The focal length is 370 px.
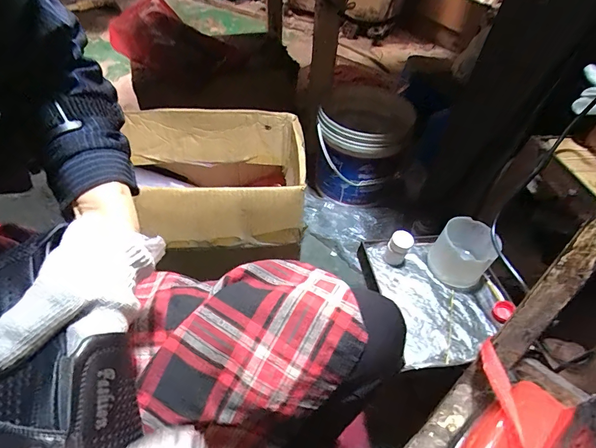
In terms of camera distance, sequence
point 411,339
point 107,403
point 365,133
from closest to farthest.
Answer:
point 107,403
point 411,339
point 365,133

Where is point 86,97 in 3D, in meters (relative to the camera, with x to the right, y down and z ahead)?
(-0.177, -0.106, 0.306)

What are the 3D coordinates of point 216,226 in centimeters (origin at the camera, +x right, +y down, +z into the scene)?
(-14.7, 0.5, 65.7)

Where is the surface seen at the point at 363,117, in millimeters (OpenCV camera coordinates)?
(190, -309, 1065)

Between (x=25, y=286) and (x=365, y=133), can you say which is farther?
(x=365, y=133)

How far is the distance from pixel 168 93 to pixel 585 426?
126.4cm

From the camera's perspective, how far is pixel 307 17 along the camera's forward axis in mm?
1960

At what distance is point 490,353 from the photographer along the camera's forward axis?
44.3cm

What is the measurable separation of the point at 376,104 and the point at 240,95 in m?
0.43

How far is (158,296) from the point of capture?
370 millimetres

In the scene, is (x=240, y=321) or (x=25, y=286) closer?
(x=25, y=286)

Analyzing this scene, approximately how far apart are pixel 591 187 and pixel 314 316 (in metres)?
0.40

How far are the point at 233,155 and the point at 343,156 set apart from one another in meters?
0.29

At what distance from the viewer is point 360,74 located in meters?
1.39

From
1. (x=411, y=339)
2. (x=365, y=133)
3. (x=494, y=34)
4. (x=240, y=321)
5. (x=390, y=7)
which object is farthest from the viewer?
(x=390, y=7)

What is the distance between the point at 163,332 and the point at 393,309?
0.22m

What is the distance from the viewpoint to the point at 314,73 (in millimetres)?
1102

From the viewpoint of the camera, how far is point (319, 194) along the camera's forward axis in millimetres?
1132

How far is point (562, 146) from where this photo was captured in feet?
1.74

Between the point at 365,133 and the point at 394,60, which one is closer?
the point at 365,133

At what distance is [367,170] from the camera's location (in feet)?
3.16

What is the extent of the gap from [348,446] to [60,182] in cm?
58.6

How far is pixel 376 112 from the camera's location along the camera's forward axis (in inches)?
40.30
